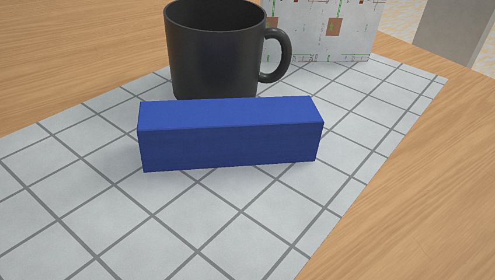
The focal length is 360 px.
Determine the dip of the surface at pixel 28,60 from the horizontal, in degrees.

0 deg

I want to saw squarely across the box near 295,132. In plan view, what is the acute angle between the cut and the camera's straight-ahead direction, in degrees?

9 deg

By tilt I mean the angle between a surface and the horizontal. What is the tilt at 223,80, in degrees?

88 deg

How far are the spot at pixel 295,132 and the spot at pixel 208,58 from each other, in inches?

3.9 inches

